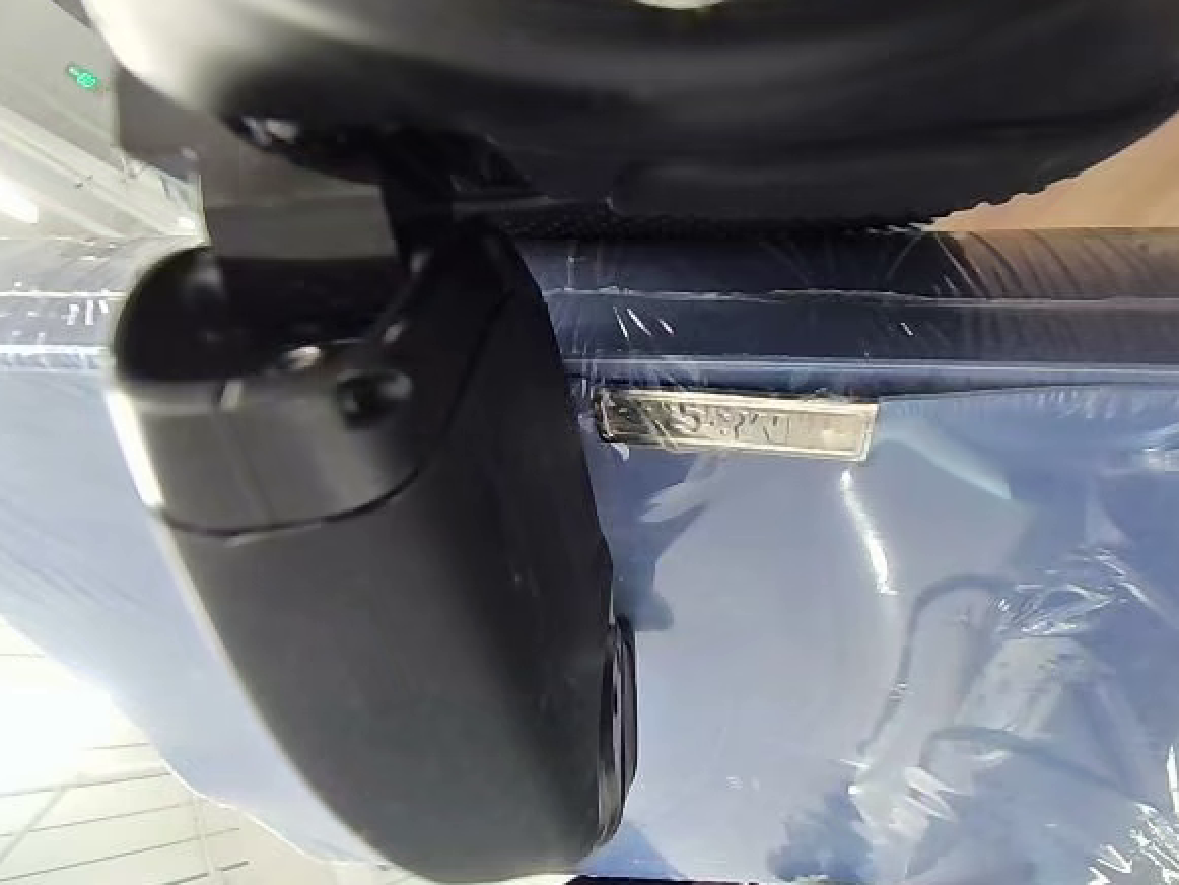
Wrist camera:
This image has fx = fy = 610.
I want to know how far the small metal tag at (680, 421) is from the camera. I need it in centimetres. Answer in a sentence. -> The small metal tag at (680, 421) lies at roughly 9.0 cm from the camera.
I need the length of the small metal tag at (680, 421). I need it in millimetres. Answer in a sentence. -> The overall length of the small metal tag at (680, 421) works out to 40 mm.
